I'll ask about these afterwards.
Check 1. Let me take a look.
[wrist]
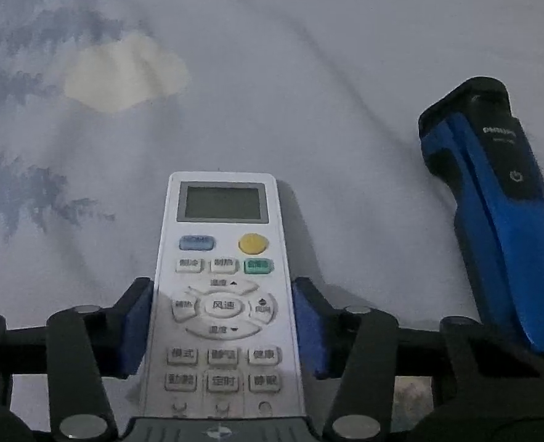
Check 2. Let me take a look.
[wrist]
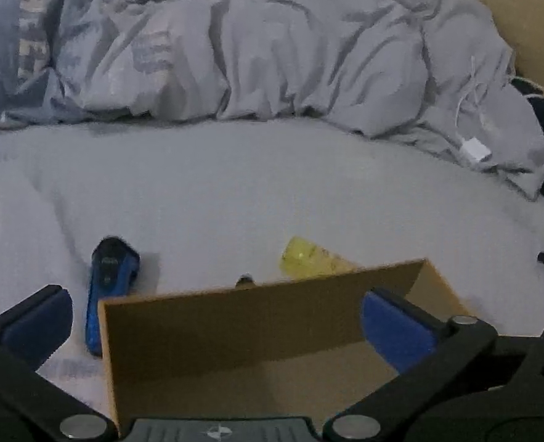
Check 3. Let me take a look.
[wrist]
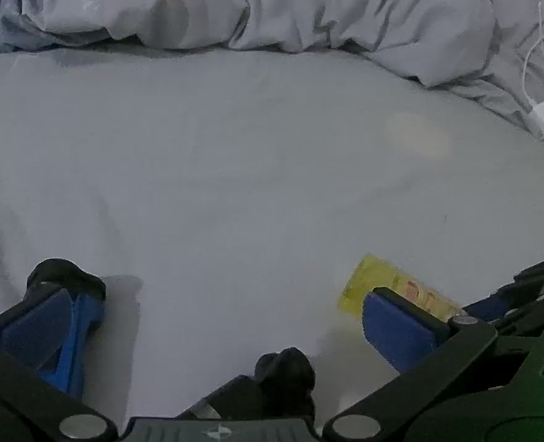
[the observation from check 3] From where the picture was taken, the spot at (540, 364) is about 75 millimeters away.
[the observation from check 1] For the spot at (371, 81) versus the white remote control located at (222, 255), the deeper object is the spot at (371, 81).
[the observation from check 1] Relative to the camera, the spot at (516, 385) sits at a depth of 69 millimeters.
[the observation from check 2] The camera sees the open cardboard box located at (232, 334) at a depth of 375 millimeters.
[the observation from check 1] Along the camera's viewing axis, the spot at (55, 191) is 185 millimeters out.
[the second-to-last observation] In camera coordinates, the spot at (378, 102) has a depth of 911 millimeters.
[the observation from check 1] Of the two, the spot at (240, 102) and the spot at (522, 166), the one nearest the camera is the spot at (522, 166).
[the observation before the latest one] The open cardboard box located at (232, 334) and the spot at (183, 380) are 69 millimeters apart.
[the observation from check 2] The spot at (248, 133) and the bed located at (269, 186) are 189 millimeters apart.
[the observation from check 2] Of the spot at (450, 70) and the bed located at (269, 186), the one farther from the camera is the spot at (450, 70).
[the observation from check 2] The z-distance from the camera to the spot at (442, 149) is 927 millimeters.
